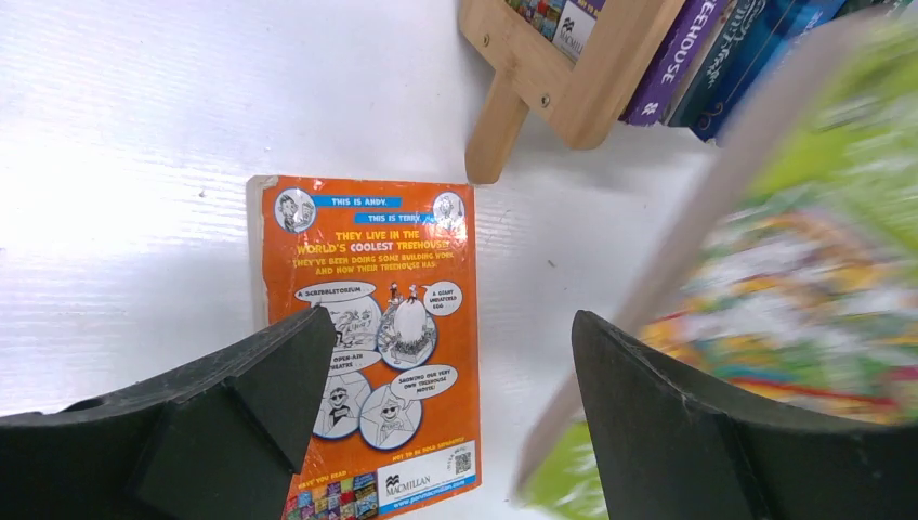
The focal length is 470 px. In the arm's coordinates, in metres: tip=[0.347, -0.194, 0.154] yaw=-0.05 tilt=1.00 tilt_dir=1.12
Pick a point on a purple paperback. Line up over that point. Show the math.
Purple paperback: pixel (658, 75)
Going straight down, the gripper lands at: (346, 295)
Offset right in the image ≈ 0.111 m
Offset up in the image ≈ 0.102 m
Image right, in the arm's axes = (cos(yaw), sin(yaw)) = (cos(-0.05), sin(-0.05)) = (0.999, -0.050)
Image up, in the arm's axes = (-sin(yaw), cos(yaw)) = (0.050, 0.999)
Move = offset right × image right + offset up × image up = 0.111 × (0.999, -0.050) + 0.102 × (0.050, 0.999) = (0.116, 0.096) m
New position = tip + move = (0.347, -0.194) + (0.116, 0.096) = (0.463, -0.098) m
Distance to move = √(0.116² + 0.096²) = 0.151 m
Already lined up (within 0.02 m)? 0.151 ≥ 0.02, so no
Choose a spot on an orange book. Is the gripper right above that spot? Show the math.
Orange book: pixel (362, 243)
Going straight down, the gripper lands at: (346, 295)
Offset right in the image ≈ 0.009 m
Offset up in the image ≈ 0.027 m
Image right, in the arm's axes = (cos(yaw), sin(yaw)) = (cos(-0.05), sin(-0.05)) = (0.999, -0.050)
Image up, in the arm's axes = (-sin(yaw), cos(yaw)) = (0.050, 0.999)
Move = offset right × image right + offset up × image up = 0.009 × (0.999, -0.050) + 0.027 × (0.050, 0.999) = (0.010, 0.027) m
New position = tip + move = (0.347, -0.194) + (0.010, 0.027) = (0.357, -0.167) m
Distance to move = √(0.010² + 0.027²) = 0.029 m
Lined up (within 0.02 m)? 0.029 ≥ 0.02, so no
